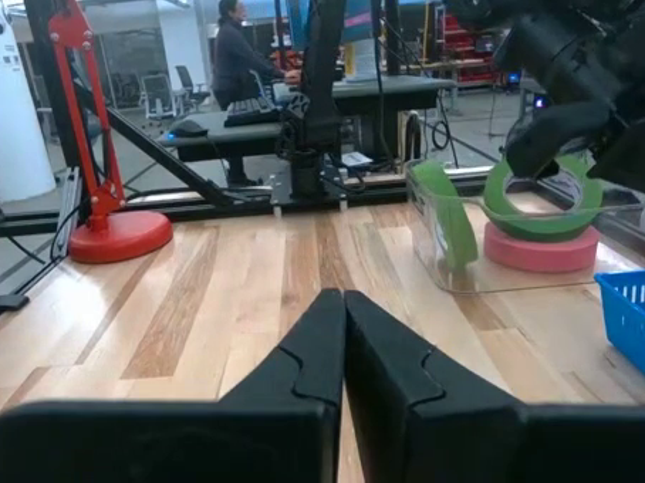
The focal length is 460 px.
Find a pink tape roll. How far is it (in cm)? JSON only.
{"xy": [568, 256], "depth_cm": 48.3}
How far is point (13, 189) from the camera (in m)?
3.371
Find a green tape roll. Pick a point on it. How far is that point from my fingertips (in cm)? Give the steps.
Where the fingertips would meet: at (347, 308), depth ≈ 10.9 cm
Green tape roll: at (458, 242), depth ≈ 46.3 cm
Forward = object depth − fingertip depth = 46.3 − 10.9 = 35.4 cm
Right of the fingertips ≈ 14.6 cm
Down from the fingertips ≈ -0.6 cm
Straight-line distance = √(forward² + right² + down²) = √(35.4² + 14.6² + (-0.6)²) = 38.3 cm
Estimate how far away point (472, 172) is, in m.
0.822
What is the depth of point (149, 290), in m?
0.544
